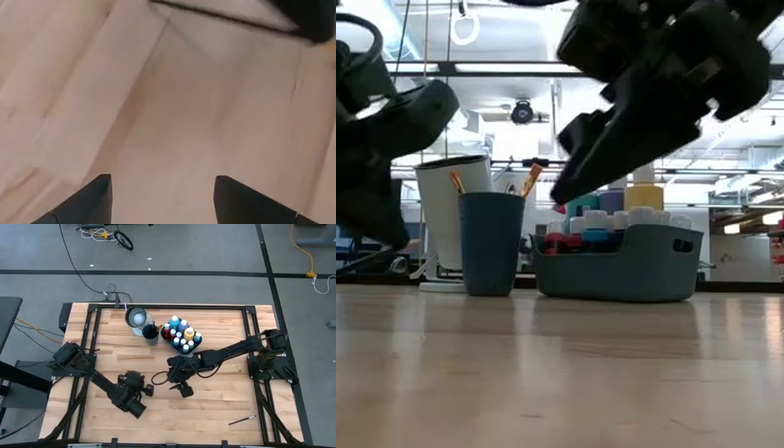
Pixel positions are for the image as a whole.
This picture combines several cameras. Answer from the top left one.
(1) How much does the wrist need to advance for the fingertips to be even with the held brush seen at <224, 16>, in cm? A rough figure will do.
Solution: 16
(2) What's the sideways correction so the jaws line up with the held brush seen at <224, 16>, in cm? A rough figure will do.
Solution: 6 right
